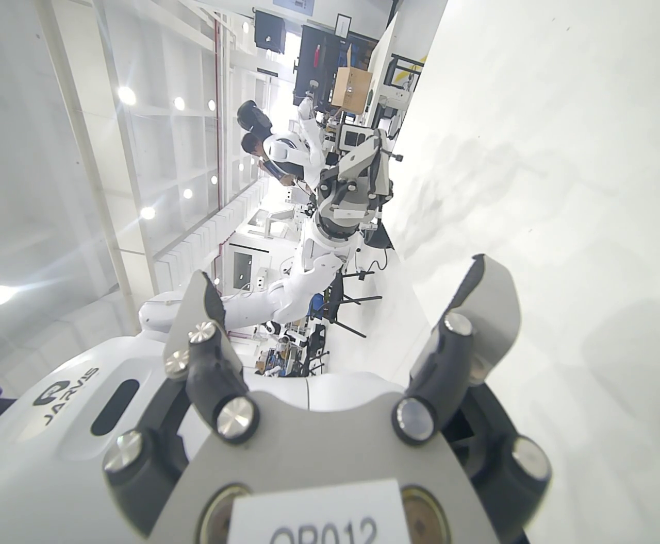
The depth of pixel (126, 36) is 9.3 ft.
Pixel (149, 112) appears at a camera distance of 11.1 ft.
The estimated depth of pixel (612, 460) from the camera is 0.3 ft.
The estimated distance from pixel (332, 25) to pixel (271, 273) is 15.0 ft.
